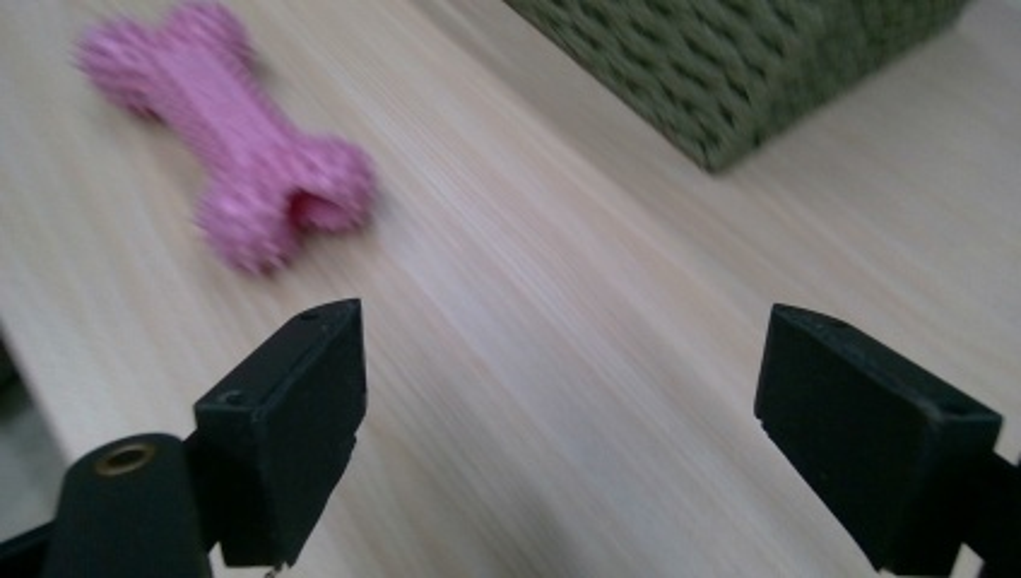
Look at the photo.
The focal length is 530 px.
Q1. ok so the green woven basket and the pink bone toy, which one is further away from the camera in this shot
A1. the green woven basket

